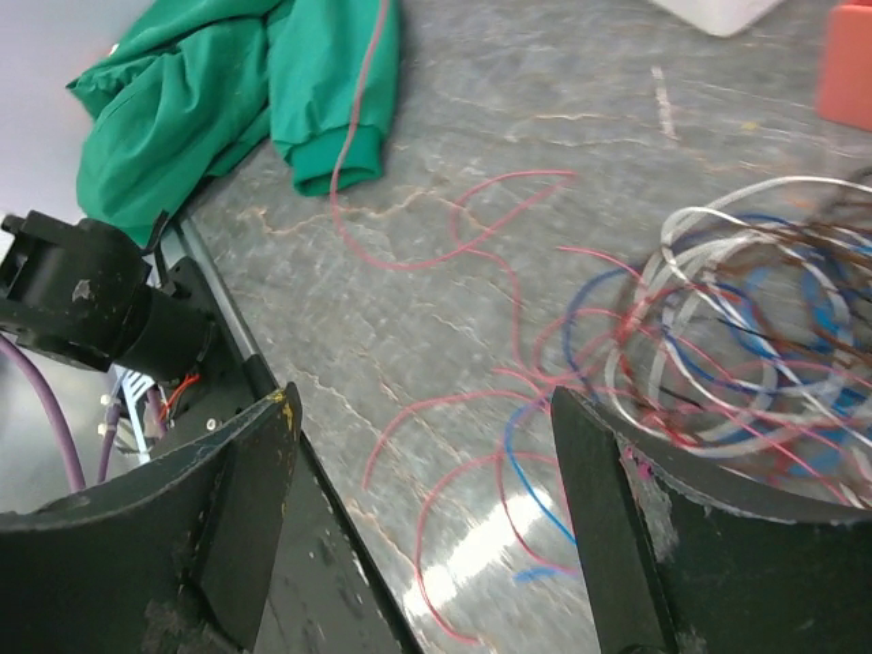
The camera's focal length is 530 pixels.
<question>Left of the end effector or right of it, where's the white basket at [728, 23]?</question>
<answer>Right.</answer>
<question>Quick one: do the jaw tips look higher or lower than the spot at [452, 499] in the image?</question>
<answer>Higher.</answer>
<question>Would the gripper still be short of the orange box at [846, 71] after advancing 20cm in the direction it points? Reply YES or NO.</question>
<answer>NO.</answer>
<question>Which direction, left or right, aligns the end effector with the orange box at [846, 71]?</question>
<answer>Right.</answer>
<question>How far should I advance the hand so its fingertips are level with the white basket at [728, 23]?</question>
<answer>10.0in.</answer>
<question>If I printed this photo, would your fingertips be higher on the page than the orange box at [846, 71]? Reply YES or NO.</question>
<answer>NO.</answer>
